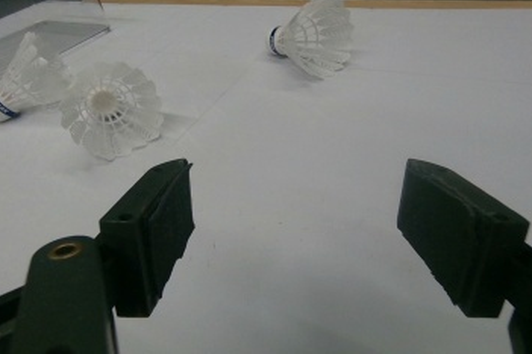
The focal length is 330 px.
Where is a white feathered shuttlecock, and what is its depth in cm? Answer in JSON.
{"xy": [37, 77], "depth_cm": 26.7}
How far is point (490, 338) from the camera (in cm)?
12.4
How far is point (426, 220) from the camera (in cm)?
8.6
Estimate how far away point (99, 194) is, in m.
0.204
